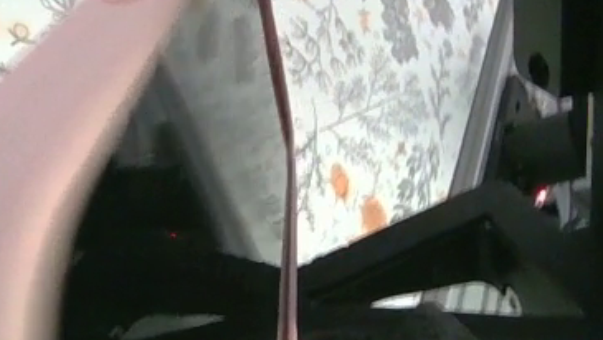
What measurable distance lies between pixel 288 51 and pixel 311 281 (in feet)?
1.04

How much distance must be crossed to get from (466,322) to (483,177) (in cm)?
49.9

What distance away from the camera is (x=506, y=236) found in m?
0.16

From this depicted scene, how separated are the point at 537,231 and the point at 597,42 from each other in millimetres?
43

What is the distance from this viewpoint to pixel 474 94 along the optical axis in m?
0.67

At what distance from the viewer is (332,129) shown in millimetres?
467

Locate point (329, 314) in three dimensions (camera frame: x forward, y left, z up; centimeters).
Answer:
(13.7, -0.5, -2.6)

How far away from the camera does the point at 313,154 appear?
445 mm

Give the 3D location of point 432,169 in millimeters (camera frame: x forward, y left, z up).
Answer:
(563, -99, 2)

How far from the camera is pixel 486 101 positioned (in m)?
0.67

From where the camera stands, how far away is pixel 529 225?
0.535ft

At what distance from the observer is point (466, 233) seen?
0.17 meters

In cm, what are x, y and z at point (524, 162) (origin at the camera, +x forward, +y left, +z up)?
(64.5, -19.3, 0.8)

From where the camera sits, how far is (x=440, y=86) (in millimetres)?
612

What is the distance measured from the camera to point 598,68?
0.482ft
